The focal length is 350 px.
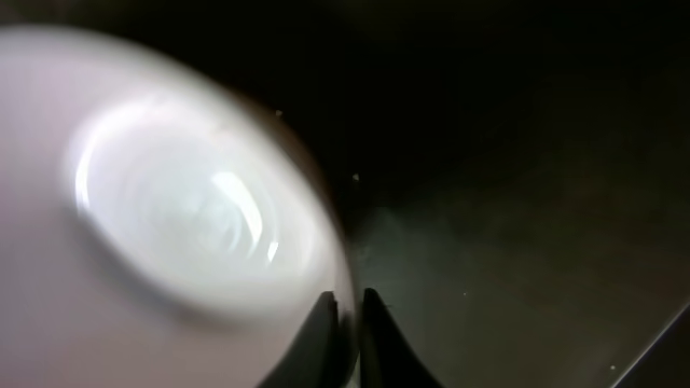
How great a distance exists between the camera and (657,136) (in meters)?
0.101

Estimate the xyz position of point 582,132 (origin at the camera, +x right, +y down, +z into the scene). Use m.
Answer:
(0.071, -0.018, 0.103)

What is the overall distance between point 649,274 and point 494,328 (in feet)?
0.177

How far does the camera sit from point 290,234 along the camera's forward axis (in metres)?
0.123

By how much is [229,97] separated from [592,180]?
4.57 inches

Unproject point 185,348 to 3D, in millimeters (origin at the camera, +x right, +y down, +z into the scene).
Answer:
(-62, 62, 137)

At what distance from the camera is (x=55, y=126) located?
116mm

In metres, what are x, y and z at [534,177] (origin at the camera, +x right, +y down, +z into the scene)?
(0.060, -0.005, 0.109)

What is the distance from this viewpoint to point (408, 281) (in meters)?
0.127

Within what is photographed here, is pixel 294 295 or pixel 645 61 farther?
pixel 294 295

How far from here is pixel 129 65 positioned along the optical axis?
0.108 meters

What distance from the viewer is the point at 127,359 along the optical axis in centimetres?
13.6

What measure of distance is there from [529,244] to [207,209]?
0.363ft

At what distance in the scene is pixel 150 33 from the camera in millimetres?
104

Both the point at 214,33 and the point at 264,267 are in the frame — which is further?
the point at 264,267

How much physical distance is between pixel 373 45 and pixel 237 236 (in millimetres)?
78

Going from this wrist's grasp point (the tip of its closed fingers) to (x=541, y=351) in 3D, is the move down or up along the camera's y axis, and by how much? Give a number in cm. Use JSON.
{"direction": "down", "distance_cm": 2.6}

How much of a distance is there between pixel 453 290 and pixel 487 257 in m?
0.018

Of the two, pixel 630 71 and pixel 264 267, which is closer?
pixel 630 71

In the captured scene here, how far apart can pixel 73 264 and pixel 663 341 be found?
0.219 metres

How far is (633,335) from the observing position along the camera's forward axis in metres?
0.126

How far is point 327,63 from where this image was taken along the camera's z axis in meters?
0.102

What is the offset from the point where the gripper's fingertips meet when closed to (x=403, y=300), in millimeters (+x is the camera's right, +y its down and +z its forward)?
(23, 5, 35)

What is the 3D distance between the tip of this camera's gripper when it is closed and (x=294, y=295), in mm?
40

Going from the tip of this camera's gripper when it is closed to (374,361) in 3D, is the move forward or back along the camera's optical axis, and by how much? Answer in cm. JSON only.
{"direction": "back", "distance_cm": 3.5}
